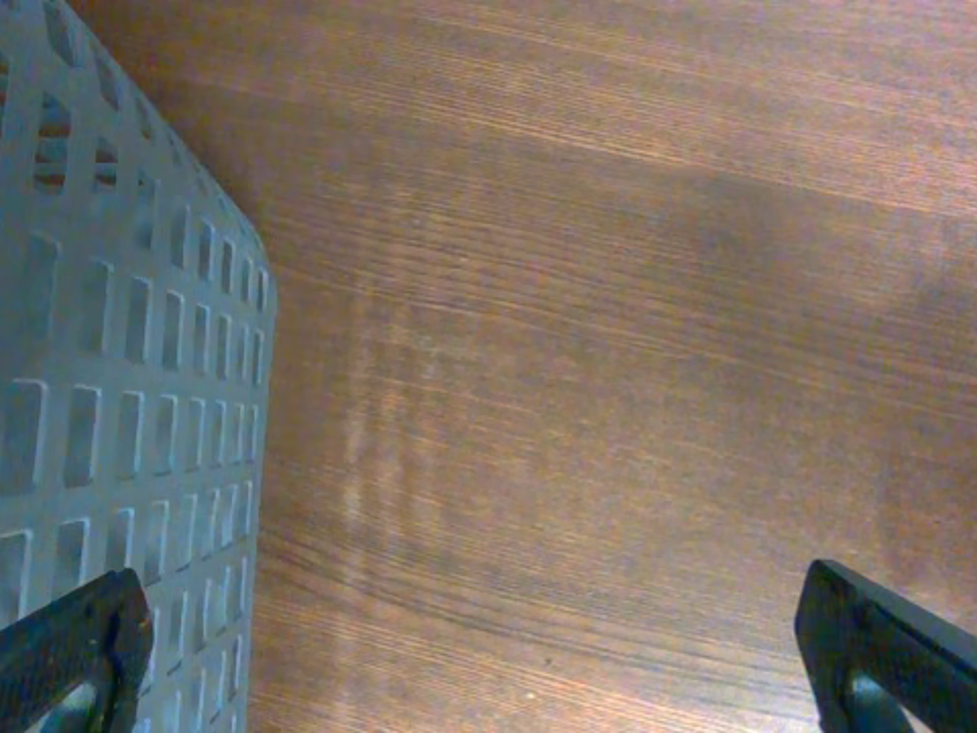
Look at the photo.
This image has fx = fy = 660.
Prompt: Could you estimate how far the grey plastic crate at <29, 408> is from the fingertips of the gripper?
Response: It's 12.6 cm.

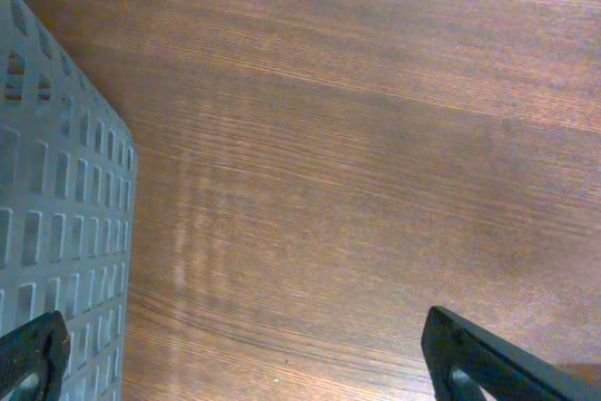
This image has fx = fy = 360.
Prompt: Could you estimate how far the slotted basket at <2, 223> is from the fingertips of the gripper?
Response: It's 12.6 cm.

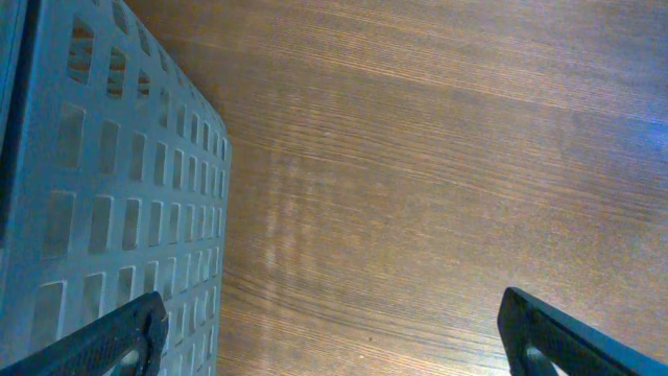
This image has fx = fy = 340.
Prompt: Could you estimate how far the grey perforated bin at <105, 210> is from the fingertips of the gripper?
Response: It's 12.7 cm.

